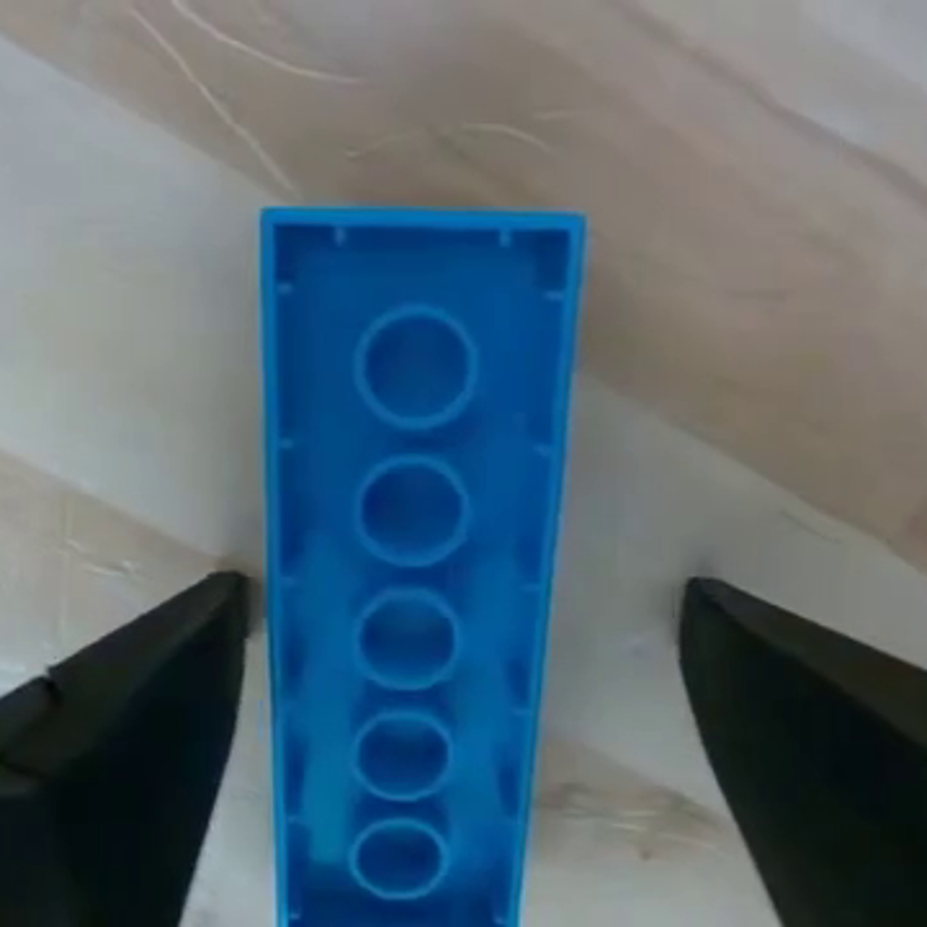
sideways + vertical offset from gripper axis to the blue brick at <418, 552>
left by 0.007 meters; up by 0.018 meters

